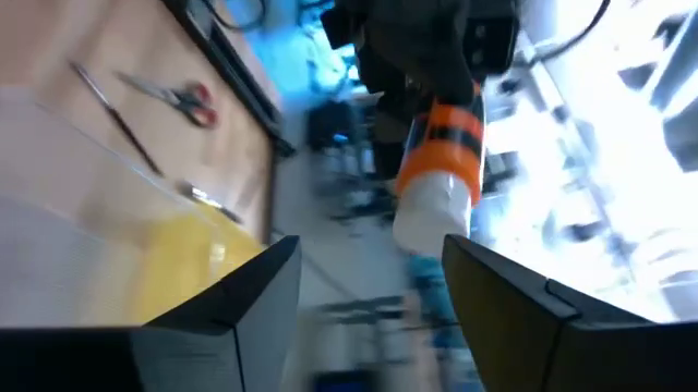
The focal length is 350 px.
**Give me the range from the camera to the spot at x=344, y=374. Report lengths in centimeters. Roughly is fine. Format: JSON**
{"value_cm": 315}

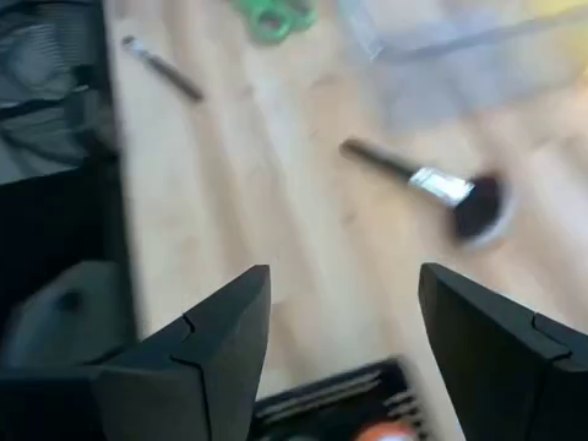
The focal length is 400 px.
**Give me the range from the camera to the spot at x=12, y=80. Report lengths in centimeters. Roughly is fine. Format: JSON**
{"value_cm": 107}

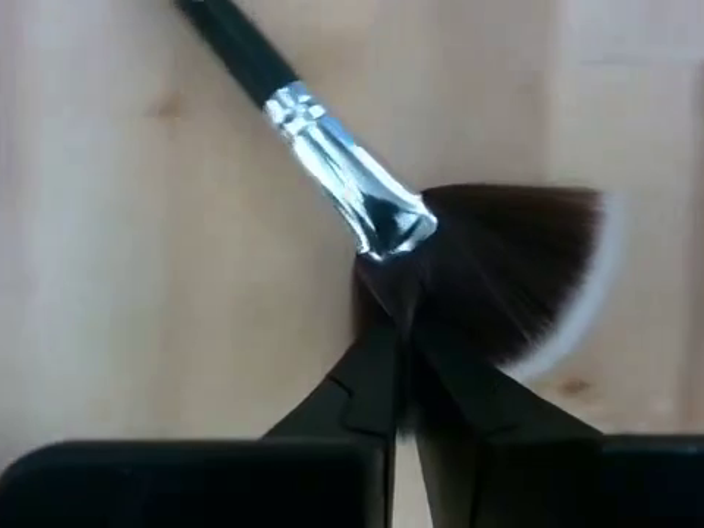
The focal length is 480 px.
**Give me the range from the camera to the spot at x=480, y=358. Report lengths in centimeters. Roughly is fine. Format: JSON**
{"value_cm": 8}

